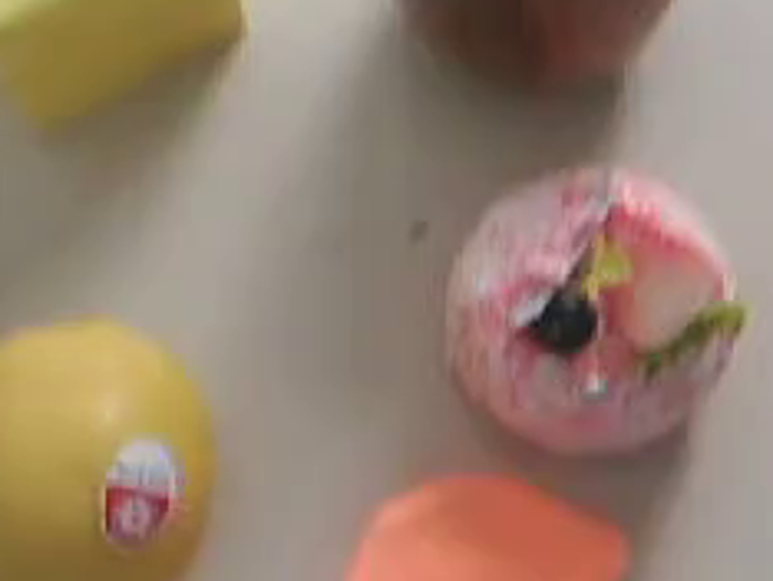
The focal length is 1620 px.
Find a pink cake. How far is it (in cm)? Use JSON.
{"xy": [596, 318], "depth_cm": 36.2}
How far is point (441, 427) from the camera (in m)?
0.398
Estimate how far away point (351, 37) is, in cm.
42.2
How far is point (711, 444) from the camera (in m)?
0.405
